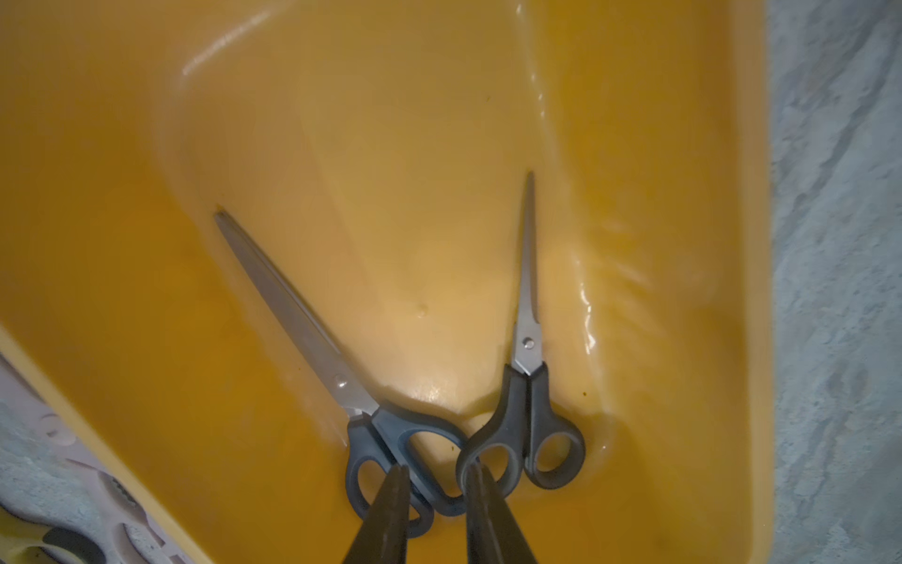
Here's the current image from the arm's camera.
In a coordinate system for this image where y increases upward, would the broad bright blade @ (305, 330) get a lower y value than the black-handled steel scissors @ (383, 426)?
no
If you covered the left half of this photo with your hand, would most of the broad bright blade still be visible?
no
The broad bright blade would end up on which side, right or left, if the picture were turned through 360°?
left
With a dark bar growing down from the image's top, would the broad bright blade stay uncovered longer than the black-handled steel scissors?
no
